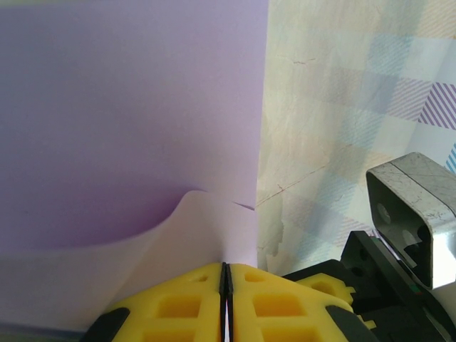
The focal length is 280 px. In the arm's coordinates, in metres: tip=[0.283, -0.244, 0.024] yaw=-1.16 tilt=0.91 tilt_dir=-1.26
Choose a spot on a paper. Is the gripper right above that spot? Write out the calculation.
Paper: pixel (130, 99)
Where the gripper would land: (201, 261)
Error right in the picture ≈ -0.019 m
Error up in the picture ≈ 0.063 m
Picture right, in the arm's axes = (cos(yaw), sin(yaw)) = (cos(-1.16), sin(-1.16)) = (0.399, -0.917)
Picture up, in the arm's axes = (-sin(yaw), cos(yaw)) = (0.917, 0.399)
Move = error right × picture right + error up × picture up = -0.019 × (0.399, -0.917) + 0.063 × (0.917, 0.399) = (0.050, 0.043) m
Goal = tip + move = (0.283, -0.244) + (0.050, 0.043) = (0.333, -0.201) m
Length of the move = √(0.050² + 0.043²) = 0.066 m
Lined up (within 0.02 m)? 0.066 ≥ 0.02, so no
